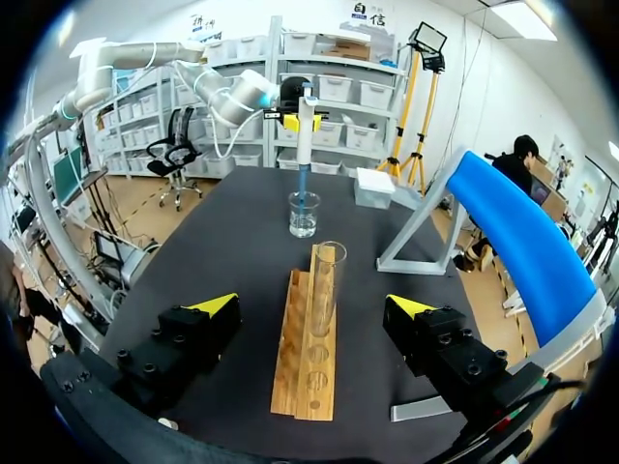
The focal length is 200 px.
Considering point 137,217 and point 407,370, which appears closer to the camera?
point 407,370

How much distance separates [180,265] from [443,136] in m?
2.660

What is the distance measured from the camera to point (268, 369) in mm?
224

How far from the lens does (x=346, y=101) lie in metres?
1.533

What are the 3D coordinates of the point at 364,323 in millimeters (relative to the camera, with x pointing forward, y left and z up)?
(294, -81, -157)

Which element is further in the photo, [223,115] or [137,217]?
[137,217]

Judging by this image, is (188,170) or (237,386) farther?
(188,170)

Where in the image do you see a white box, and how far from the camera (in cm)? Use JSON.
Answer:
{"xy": [372, 188], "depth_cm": 53.7}

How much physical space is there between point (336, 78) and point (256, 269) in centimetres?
166.2

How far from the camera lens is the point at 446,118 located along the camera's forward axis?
1.769 m

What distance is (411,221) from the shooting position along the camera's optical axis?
0.321 m

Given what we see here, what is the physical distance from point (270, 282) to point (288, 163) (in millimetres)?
1771

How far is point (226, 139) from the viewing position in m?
1.789

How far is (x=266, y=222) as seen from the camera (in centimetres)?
47.7

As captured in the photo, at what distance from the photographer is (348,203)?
0.574 m

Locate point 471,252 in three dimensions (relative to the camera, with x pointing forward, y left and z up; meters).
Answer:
(1.477, -1.474, -0.253)

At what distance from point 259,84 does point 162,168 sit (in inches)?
62.52

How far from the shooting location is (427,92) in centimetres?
161.9
